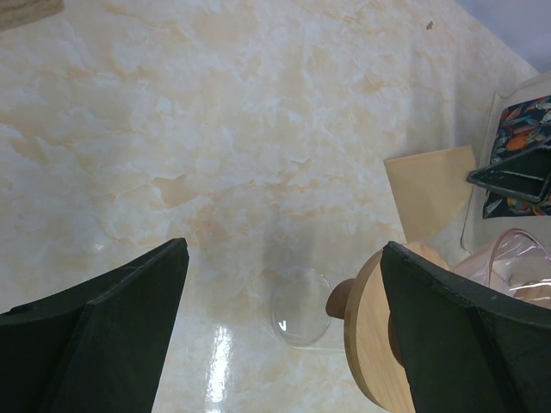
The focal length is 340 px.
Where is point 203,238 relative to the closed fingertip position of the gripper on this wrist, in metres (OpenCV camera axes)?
(-0.073, 0.011, 0.167)

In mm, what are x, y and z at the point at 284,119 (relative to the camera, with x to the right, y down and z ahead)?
(5, -100, 381)

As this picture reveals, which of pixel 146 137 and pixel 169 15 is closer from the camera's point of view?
pixel 146 137

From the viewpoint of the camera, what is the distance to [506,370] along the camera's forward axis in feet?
0.212

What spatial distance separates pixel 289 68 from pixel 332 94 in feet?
0.218

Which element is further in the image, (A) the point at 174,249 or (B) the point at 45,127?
(B) the point at 45,127

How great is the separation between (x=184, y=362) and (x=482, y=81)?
2.241 feet

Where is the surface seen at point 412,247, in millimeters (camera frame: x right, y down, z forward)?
(99, 30, 249)

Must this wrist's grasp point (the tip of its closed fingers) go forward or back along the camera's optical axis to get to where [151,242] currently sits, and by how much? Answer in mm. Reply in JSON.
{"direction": "forward", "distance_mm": 144}

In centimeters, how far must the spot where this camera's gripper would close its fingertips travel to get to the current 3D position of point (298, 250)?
22.3

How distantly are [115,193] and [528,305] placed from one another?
285mm

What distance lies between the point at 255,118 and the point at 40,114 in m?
0.192

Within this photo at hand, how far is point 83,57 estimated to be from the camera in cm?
28.1

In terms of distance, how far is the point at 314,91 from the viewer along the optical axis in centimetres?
40.9

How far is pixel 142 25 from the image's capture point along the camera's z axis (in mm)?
310

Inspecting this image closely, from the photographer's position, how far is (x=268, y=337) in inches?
13.35

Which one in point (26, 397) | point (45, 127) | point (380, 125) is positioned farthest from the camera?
point (380, 125)

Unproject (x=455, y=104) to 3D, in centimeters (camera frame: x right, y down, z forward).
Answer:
(29.8, -17.5, 56.7)

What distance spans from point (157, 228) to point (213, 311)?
92 millimetres

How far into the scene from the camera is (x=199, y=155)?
32.4 cm

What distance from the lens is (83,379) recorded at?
7.5cm

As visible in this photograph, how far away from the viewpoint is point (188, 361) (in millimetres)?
297

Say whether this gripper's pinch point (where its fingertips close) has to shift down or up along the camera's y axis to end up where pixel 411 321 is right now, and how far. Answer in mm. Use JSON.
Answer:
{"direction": "down", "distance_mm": 19}

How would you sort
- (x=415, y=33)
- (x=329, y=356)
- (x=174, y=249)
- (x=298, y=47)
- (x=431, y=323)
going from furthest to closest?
(x=415, y=33) → (x=298, y=47) → (x=329, y=356) → (x=174, y=249) → (x=431, y=323)

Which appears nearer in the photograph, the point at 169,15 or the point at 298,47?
the point at 169,15

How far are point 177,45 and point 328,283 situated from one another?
11.69 inches

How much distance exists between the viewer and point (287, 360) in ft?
1.139
